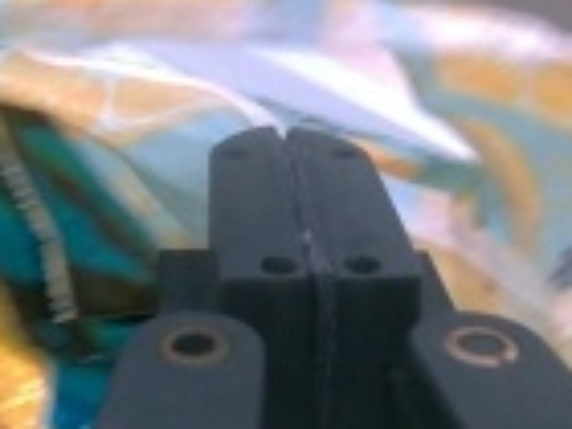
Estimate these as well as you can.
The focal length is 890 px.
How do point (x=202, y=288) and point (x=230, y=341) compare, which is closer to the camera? Point (x=230, y=341).
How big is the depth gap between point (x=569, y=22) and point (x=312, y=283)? 152.8 centimetres.
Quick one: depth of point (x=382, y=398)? 8.6 centimetres.
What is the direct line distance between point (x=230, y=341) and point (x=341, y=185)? 3.7 centimetres.
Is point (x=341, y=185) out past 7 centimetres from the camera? Yep.
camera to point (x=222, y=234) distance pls 9.1 centimetres.
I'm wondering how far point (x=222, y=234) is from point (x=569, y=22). 164.1 centimetres.
